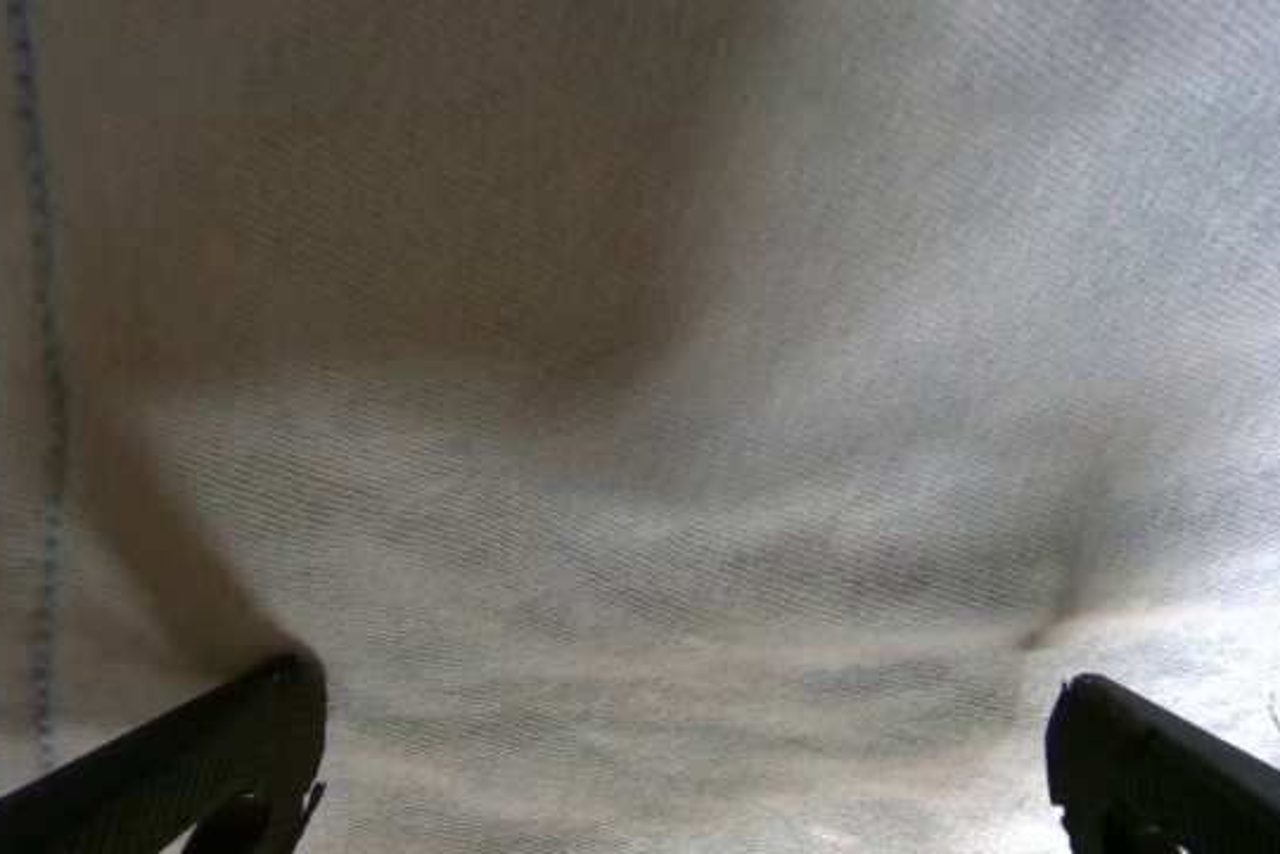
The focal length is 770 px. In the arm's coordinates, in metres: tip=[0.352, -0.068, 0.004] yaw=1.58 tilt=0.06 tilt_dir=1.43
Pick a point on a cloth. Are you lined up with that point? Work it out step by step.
Cloth: at (740, 375)
Going straight down, the gripper lands at: (681, 660)
Gap right in the picture ≈ 0.006 m
Gap up in the picture ≈ 0.041 m
Picture right, in the arm's axes = (cos(yaw), sin(yaw)) = (cos(1.58), sin(1.58)) = (-0.009, 1.000)
Picture up, in the arm's axes = (-sin(yaw), cos(yaw)) = (-1.000, -0.009)
Move = gap right × picture right + gap up × picture up = 0.006 × (-0.009, 1.000) + 0.041 × (-1.000, -0.009) = (-0.041, 0.006) m
Goal = tip + move = (0.352, -0.068) + (-0.041, 0.006) = (0.311, -0.062) m
Distance to move = √((-0.041)² + 0.006²) = 0.041 m
Lined up (within 0.02 m)? 0.041 ≥ 0.02, so no
